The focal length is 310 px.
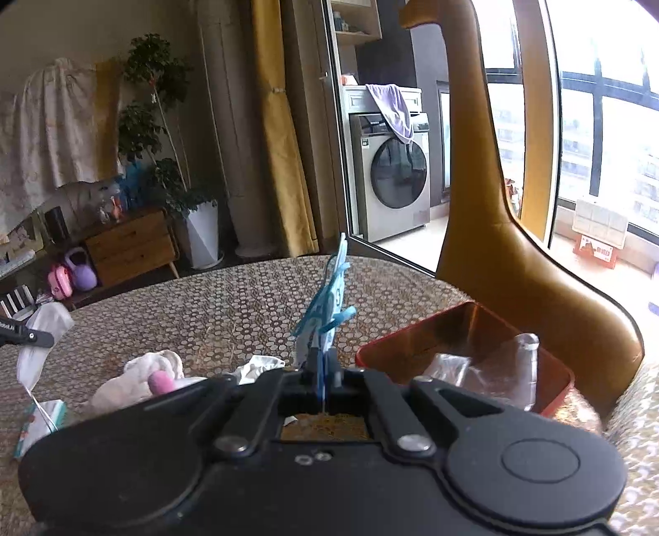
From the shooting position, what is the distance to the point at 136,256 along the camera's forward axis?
1543mm

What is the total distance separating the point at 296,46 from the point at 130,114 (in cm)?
98.4

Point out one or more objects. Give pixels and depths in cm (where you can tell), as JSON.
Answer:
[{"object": "red box", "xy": [464, 331], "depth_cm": 38.4}, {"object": "small tissue pack", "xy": [39, 419]}, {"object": "cream plush toy", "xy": [139, 377]}, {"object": "tan leather chair", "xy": [518, 269], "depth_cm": 62.0}, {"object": "crumpled white cloth", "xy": [258, 367]}]

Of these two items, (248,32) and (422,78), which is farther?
(422,78)

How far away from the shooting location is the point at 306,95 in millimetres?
1434

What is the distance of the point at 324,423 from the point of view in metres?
0.31

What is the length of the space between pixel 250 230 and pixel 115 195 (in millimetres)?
905

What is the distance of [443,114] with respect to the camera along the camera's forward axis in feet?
6.79

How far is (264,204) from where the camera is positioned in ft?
5.87

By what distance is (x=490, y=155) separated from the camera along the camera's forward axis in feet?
2.13

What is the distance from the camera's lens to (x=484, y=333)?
0.36 metres

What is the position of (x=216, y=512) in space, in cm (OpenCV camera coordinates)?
(-1.8, 3.9, 3.5)

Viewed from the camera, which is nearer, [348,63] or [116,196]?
[116,196]

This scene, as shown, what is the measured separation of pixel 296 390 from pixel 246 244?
1911mm

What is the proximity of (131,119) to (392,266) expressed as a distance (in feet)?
5.37

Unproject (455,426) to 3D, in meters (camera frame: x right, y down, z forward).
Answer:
(0.029, 0.035, 0.059)

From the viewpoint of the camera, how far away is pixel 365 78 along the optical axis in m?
2.16
